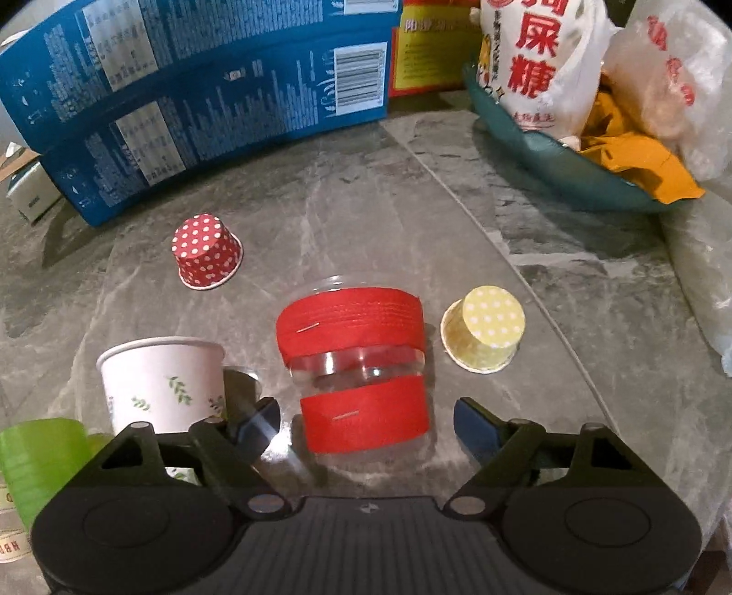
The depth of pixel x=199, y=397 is 5 inches.
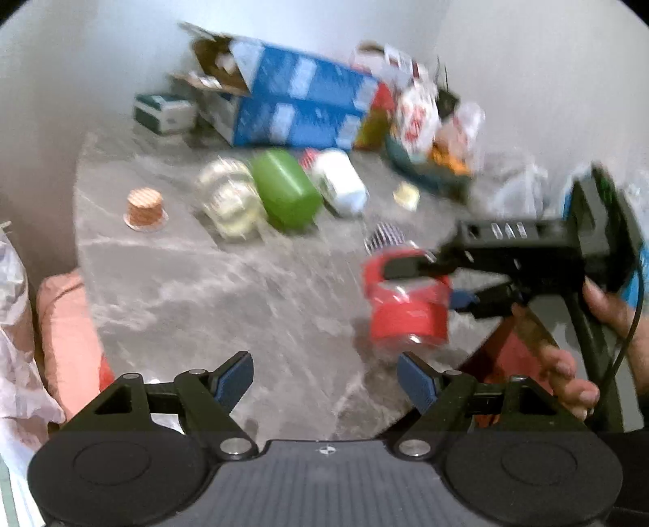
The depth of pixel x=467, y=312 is 9 inches.
